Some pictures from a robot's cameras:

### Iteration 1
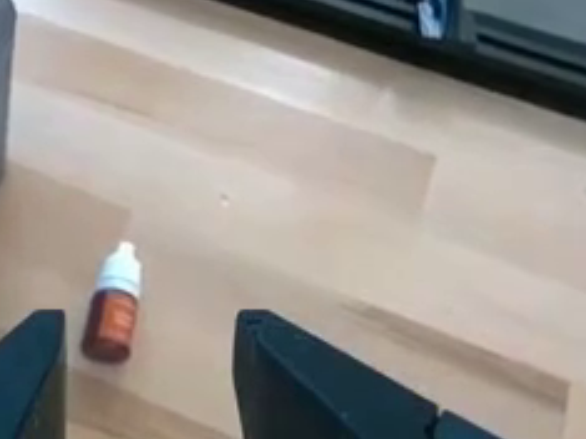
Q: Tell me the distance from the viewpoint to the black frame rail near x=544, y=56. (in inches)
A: 17 in
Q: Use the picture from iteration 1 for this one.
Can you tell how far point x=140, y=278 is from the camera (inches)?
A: 13 in
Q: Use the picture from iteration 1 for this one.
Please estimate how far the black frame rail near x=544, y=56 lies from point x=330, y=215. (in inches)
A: 5 in

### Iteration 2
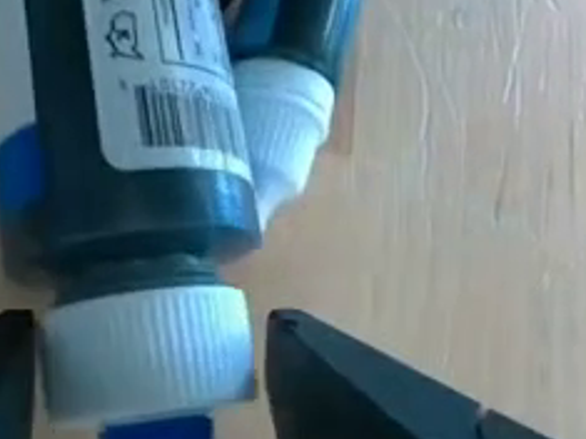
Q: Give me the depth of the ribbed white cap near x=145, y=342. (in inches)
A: 4 in
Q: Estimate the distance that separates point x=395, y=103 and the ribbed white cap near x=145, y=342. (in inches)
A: 3 in
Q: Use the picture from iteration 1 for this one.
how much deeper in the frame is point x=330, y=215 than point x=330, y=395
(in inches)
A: 11 in

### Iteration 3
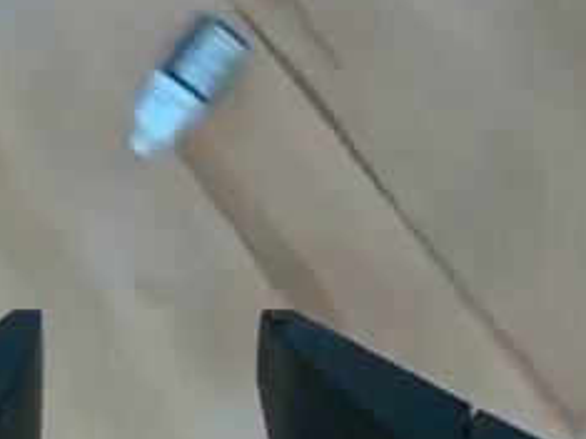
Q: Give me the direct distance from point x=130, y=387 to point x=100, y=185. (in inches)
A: 3 in
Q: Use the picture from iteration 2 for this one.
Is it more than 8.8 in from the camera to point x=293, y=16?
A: No
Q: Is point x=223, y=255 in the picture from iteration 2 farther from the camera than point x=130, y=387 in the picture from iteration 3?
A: No
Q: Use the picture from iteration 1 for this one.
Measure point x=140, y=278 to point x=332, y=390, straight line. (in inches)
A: 10 in
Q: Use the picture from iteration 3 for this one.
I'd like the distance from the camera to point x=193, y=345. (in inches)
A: 10 in
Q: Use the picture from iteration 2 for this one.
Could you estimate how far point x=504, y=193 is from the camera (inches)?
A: 6 in
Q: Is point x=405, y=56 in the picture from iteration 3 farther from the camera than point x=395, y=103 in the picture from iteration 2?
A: Yes
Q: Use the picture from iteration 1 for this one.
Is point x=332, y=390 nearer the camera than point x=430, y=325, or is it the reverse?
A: Point x=332, y=390
